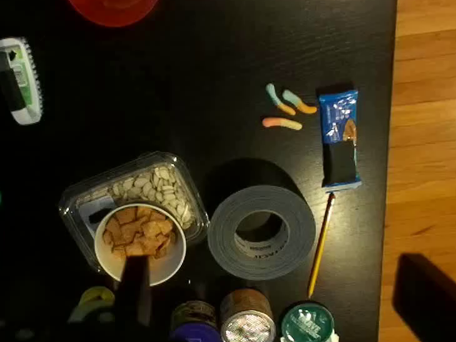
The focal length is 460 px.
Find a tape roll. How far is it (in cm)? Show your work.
Location: (229, 234)
Edges: (207, 237), (316, 228)
Apparent size = √((316 − 207)² + (237 − 228)²) = 109 px
True size ≈ 15.6 cm
Distance from the camera = focal length × true size / apparent size = 460 × 15.6 / 109 = 65.8 cm
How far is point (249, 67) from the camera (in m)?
0.599
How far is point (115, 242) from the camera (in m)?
0.595
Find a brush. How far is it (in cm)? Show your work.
Location: (34, 105)
Edges: (6, 38), (31, 124)
Apparent size = √((31 − 6)² + (124 − 38)²) = 90 px
True size ≈ 10.5 cm
Distance from the camera = focal length × true size / apparent size = 460 × 10.5 / 90 = 53.7 cm
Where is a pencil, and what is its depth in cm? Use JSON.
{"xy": [320, 252], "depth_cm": 71.7}
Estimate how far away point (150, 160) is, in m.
0.633
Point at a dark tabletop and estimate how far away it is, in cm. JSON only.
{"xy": [173, 96], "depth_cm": 61.6}
